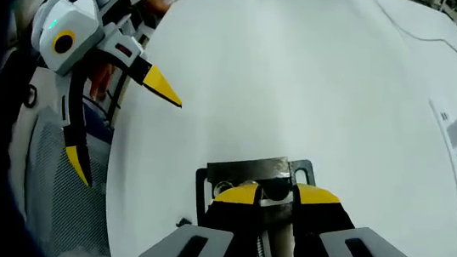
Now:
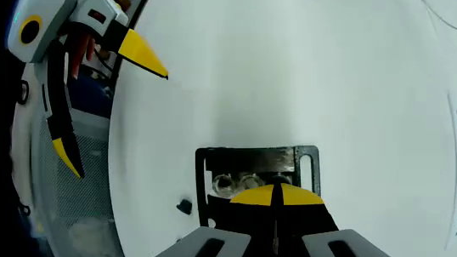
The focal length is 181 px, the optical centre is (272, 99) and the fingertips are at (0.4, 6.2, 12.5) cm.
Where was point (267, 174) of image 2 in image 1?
[266, 180]
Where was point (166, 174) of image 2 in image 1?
[165, 195]
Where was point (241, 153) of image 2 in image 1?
[240, 165]
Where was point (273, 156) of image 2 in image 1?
[271, 164]
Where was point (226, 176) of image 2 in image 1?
[228, 184]
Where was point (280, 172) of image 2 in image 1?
[278, 178]
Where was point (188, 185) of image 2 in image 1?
[187, 206]
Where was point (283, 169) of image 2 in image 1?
[280, 176]
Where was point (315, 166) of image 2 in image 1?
[310, 177]
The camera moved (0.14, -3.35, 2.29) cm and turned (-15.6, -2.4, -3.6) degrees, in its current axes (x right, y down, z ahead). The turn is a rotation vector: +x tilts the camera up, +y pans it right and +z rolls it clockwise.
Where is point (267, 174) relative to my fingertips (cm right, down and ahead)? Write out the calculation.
Match in image 1: (266, 180)
Lens distortion: small
Without the rotation = (266, 180) rotated by (15.6, 2.4, 3.6) degrees = (271, 126)
Parallax in y = 126 - 174 = -48 px
Pixels from centre = 126 - 99 = 27 px
Depth = (focal length * move down - pixels from centre * move ahead) / parallax = (181 * (-3.35) - 27 * 2.29) / (-48) = (-606.35 - 61.83) / (-48) = -668.18 / (-48) = 13.9 cm
Right of the camera: about -0.4 cm
Down from the camera: about 6.1 cm
Offset = (right, down, depth) - fingertips = (-0.4, 6.1, 13.9) - (0.4, 6.2, 12.5) = (-0.8, -0.1, 1.4) cm
Would the fingertips close on that exact spot? maybe
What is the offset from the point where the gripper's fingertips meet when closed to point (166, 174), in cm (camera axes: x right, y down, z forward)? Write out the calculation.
Match in image 1: (165, 195)
Lens distortion: too large to triangulate
Estimated depth: about 18.3 cm
Right of the camera: about -13.2 cm
Down from the camera: about 9.4 cm
Offset = (right, down, depth) - fingertips = (-13.2, 9.4, 18.3) - (0.4, 6.2, 12.5) = (-13.6, 3.2, 5.8) cm
Would the fingertips close on that exact spot? no
